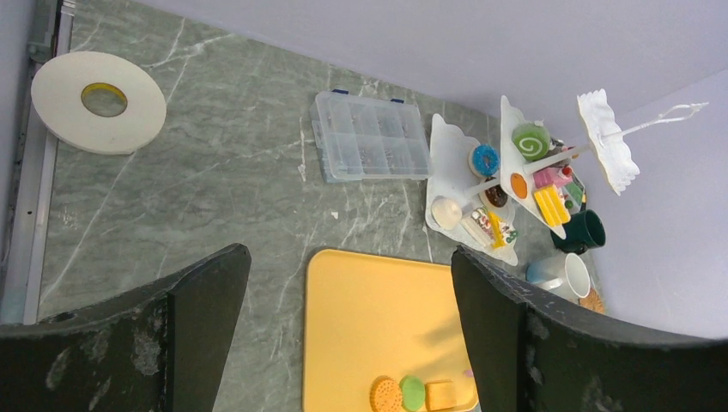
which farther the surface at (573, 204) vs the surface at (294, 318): The surface at (573, 204).
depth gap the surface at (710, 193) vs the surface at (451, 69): 12.5 centimeters.
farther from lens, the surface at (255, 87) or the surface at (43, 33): The surface at (255, 87).
